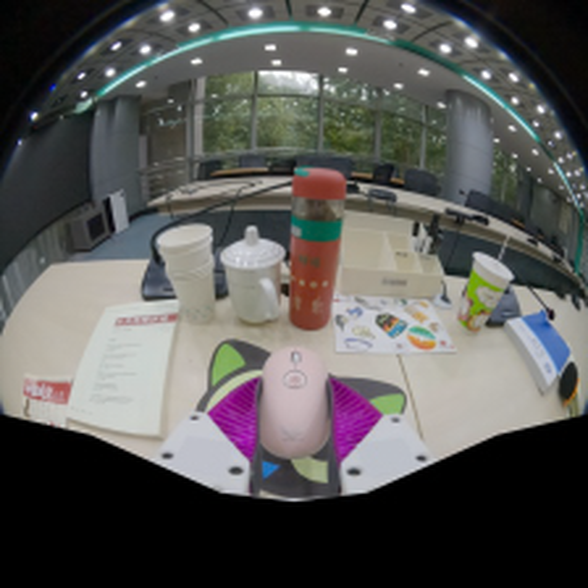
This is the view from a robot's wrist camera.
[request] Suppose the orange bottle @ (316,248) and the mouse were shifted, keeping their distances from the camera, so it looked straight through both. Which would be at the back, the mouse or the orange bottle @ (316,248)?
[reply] The orange bottle.
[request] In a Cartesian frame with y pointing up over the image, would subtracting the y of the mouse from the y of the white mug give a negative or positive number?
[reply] Positive.
